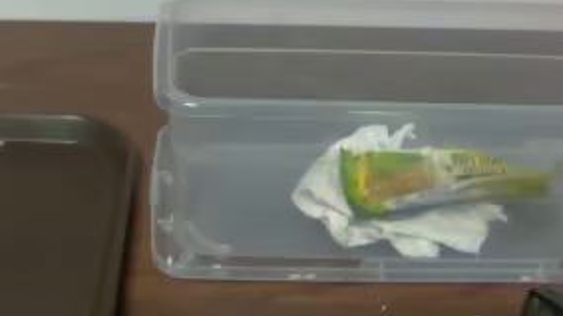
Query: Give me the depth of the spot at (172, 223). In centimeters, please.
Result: Looks like 36.2 centimeters.
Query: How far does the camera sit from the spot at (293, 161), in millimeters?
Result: The depth is 390 millimeters.
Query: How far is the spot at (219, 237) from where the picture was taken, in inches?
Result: Roughly 14.0 inches.
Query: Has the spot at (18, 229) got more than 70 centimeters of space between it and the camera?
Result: No.
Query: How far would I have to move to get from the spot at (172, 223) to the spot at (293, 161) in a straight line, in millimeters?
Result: approx 81 millimeters
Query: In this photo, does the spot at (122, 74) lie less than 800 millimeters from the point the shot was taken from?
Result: Yes.
